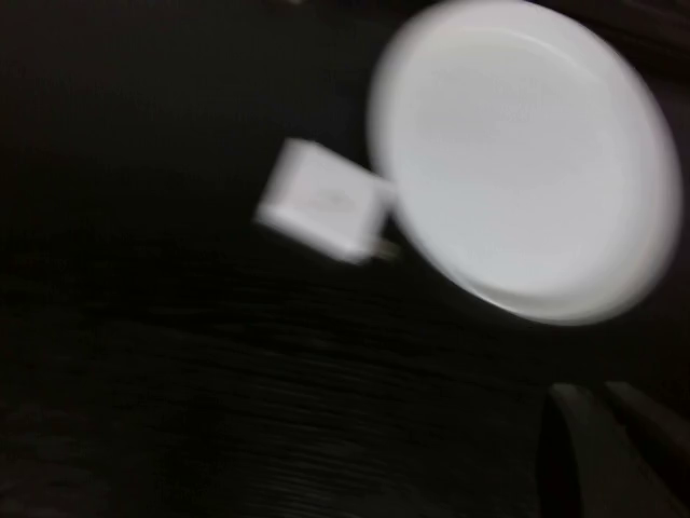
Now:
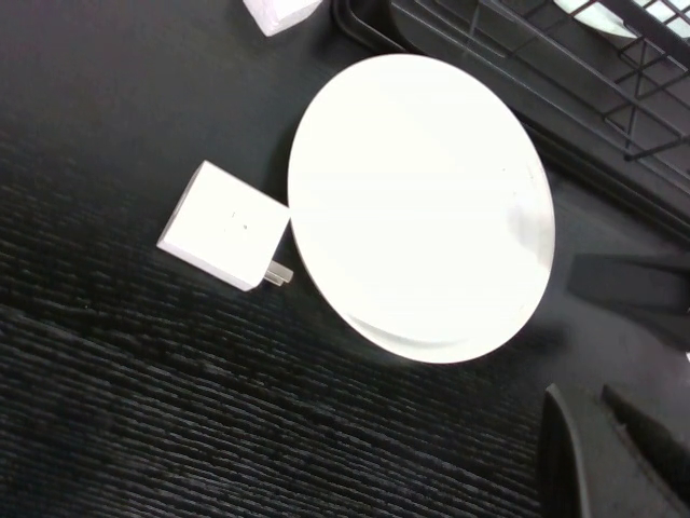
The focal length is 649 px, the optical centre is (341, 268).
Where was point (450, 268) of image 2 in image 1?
[535, 198]
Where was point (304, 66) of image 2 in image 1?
[348, 27]
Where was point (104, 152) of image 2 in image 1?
[178, 161]
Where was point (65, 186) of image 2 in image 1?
[151, 200]
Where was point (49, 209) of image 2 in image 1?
[142, 225]
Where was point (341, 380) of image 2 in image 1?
[443, 331]
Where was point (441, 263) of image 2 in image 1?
[525, 195]
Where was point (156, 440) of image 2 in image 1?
[282, 416]
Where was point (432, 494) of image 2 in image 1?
hidden
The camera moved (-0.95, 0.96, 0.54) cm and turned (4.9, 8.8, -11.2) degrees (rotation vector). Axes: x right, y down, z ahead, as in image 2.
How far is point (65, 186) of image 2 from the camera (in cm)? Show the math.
Same point in image 1: (151, 200)
Lens distortion: small
Without the rotation = (151, 200) rotated by (-4.9, -8.8, 11.2) degrees = (52, 206)
Shift in y = 206 − 186 = 20 px
Pixels from centre = 206 − 268 = -62 px
Depth = (focal length × move down − pixels from centre × move ahead) ÷ shift = (649 × 0.96 − (-62) × 0.54) ÷ 20 = (623.04 − (-33.48)) ÷ 20 = 656.52 ÷ 20 = 32.8 cm
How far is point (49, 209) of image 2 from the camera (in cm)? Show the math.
Same point in image 1: (142, 225)
Lens distortion: small
Without the rotation = (142, 225) rotated by (-4.9, -8.8, 11.2) degrees = (36, 229)
Shift in y = 229 − 209 = 20 px
Pixels from centre = 229 − 268 = -39 px
Depth = (focal length × move down − pixels from centre × move ahead) ÷ shift = (649 × 0.96 − (-39) × 0.54) ÷ 20 = (623.04 − (-21.06)) ÷ 20 = 644.1 ÷ 20 = 32.2 cm
